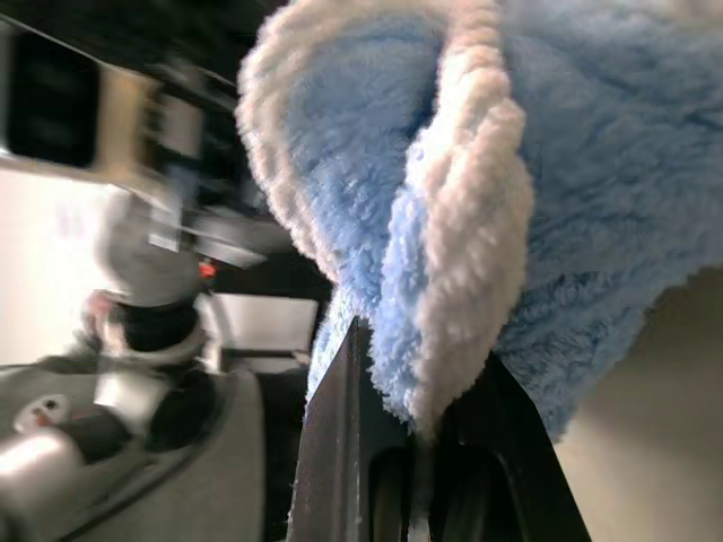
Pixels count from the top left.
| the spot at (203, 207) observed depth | 157 mm. |
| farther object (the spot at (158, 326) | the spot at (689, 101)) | The spot at (158, 326). |
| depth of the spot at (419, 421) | 63 mm. |
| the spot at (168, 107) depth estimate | 149 mm. |
